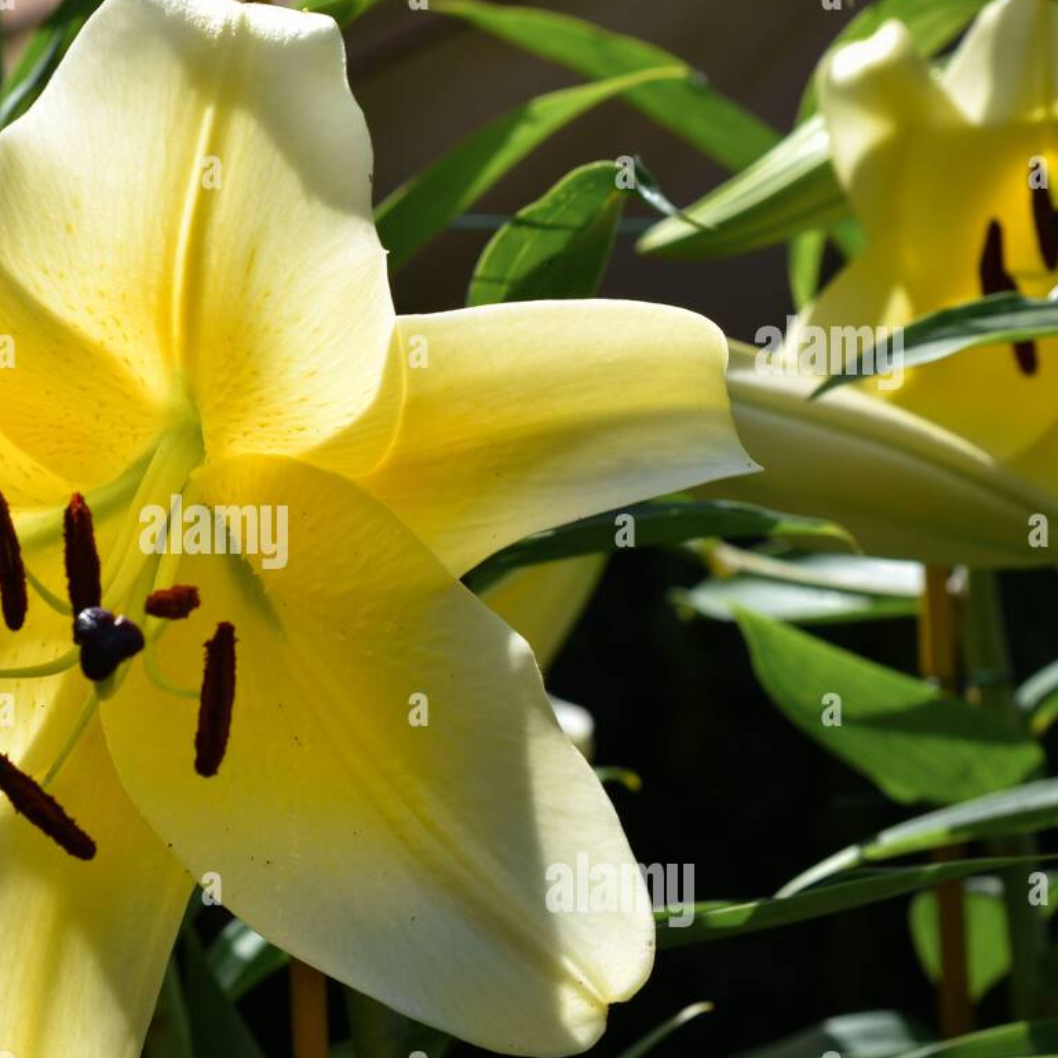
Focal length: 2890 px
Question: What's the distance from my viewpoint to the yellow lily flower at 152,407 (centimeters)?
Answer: 48.4 cm

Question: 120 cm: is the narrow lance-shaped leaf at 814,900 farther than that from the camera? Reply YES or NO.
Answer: NO

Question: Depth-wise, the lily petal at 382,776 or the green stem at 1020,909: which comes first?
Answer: the lily petal

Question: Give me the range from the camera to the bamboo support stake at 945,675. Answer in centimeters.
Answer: 64.2 cm

